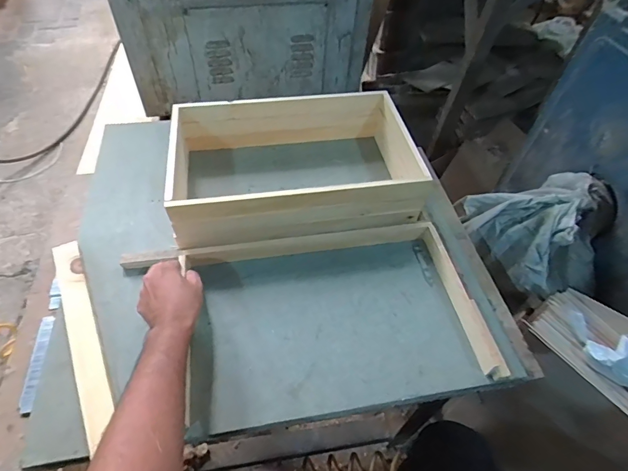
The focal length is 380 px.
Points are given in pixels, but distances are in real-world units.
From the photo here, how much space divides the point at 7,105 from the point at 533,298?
6.512ft

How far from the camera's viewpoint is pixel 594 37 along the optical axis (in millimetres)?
684

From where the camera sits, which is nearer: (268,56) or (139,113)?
(268,56)

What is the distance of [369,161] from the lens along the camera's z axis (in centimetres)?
74.6

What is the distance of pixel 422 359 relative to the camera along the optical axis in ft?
1.639

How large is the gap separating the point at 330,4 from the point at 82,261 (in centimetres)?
107.4

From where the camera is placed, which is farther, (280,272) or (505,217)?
(505,217)

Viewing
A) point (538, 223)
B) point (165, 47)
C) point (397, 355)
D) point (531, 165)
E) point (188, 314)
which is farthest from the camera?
point (165, 47)

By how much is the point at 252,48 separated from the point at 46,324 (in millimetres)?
1027

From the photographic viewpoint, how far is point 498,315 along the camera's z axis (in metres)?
0.552

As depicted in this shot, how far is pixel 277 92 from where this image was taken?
1.378 metres

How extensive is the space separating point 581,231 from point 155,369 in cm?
68.8

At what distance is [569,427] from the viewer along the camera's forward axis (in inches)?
25.03

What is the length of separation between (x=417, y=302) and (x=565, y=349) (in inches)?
11.07

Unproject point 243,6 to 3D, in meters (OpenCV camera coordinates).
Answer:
(-0.209, -0.678, 1.133)

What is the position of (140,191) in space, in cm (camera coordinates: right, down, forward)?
(-30.0, -7.6, 66.1)

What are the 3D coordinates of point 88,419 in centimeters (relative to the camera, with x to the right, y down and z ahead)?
(-25.4, 20.8, 43.2)

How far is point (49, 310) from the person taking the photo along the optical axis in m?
0.528

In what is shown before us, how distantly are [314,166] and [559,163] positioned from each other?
50.1cm

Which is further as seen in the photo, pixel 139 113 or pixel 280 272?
pixel 139 113

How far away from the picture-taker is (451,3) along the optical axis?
47.57 inches

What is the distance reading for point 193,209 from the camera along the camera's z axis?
0.538 m

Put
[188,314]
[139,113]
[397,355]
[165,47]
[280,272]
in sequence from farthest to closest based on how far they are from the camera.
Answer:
[139,113] > [165,47] > [280,272] > [397,355] > [188,314]
